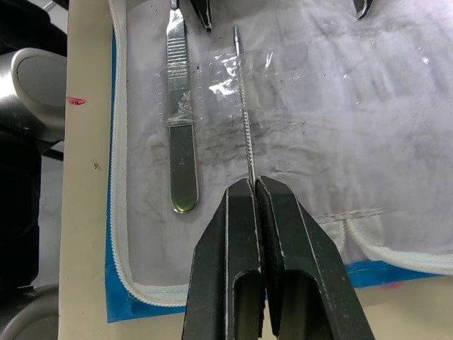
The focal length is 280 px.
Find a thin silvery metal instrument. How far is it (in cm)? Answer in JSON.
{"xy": [182, 169], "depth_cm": 11.6}
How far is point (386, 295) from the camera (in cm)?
9.9
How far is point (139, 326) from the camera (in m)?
0.103
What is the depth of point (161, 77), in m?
0.131
